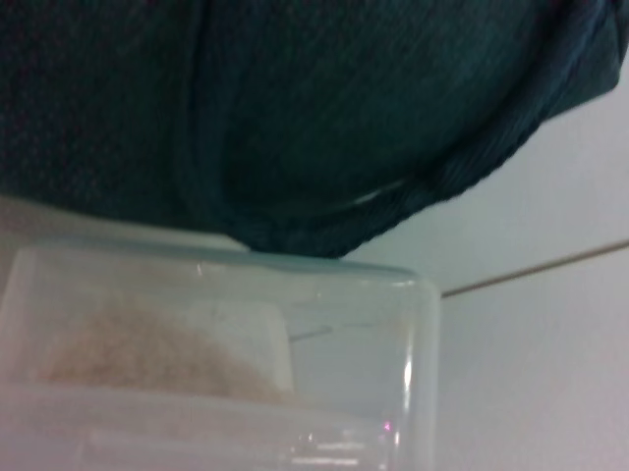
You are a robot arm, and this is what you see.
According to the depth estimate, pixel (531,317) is 0.317 meters from the camera.
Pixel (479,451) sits 0.314 meters from the camera.
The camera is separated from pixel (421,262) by 0.352 meters.
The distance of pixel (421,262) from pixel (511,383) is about 0.083 meters.
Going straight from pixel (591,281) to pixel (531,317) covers 0.035 meters.
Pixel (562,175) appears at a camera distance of 0.326 meters.
